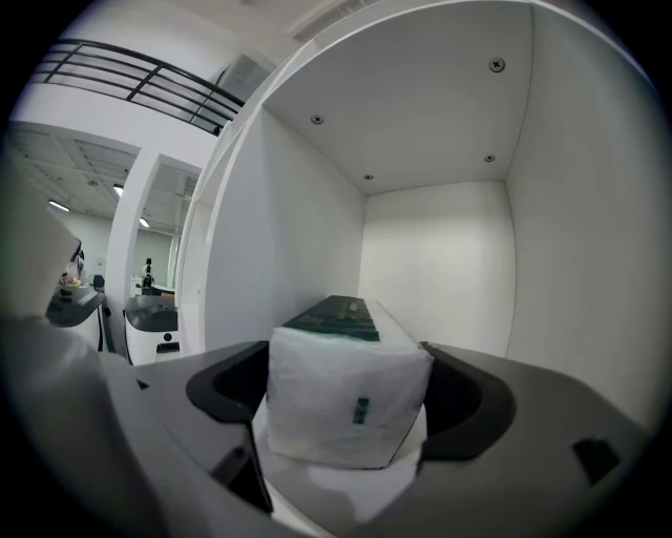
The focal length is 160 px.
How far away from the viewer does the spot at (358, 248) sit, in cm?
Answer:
29.2
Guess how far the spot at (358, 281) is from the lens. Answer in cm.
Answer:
29.7
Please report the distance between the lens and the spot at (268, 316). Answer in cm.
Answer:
14.8
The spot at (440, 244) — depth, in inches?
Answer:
8.7
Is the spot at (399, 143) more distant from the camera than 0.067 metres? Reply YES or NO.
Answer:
YES
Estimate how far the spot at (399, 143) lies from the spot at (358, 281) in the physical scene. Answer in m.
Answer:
0.228
